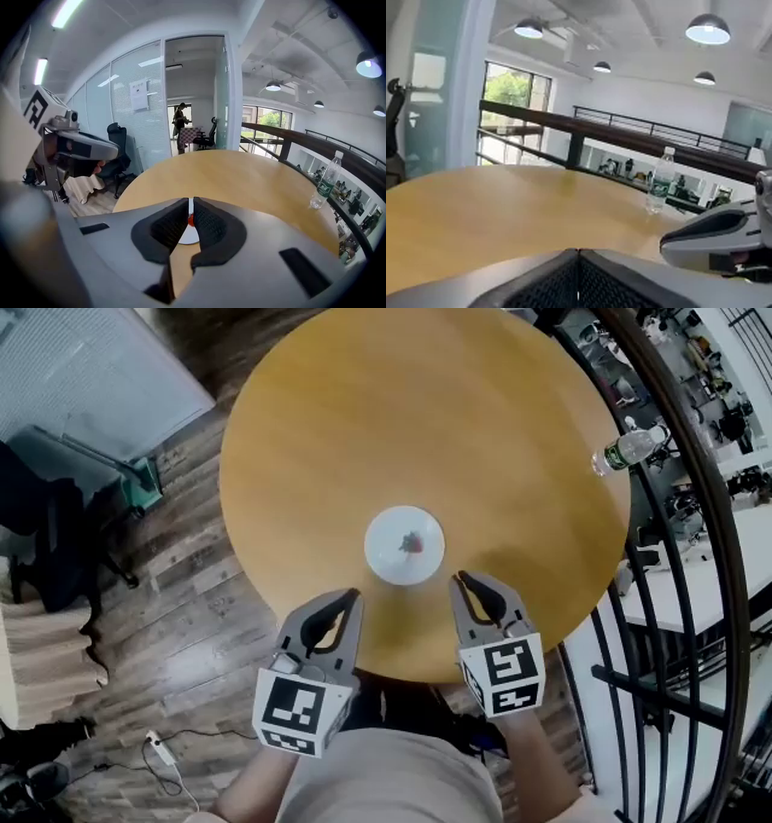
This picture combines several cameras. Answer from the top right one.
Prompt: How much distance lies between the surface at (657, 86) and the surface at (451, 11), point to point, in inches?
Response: 233.8 in

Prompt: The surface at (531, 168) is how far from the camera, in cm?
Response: 88.8 cm

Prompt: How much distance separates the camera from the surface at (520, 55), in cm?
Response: 448.9 cm

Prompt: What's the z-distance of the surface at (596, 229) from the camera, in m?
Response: 0.538 m

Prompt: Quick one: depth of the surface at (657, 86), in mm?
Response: 5888 mm

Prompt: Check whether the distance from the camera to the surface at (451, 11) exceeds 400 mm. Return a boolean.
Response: True

